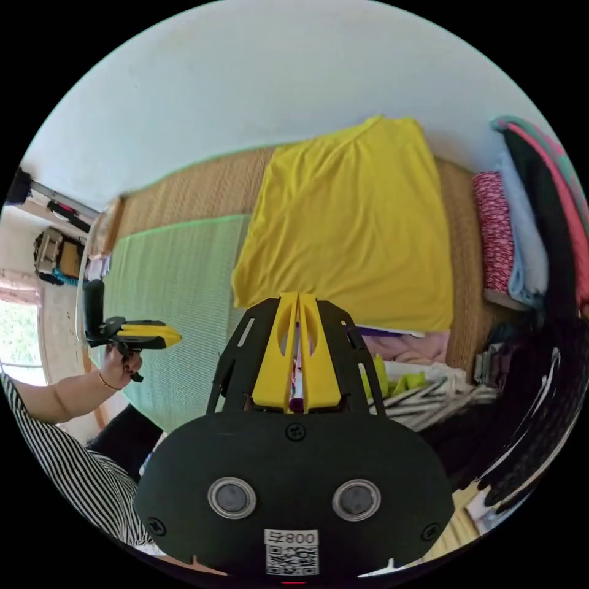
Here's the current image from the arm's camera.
[request] Can you tell how far point (322, 421) is from the camera (millimetres)? Use a full sentence.
[reply] The scene depth at point (322, 421) is 48 millimetres.
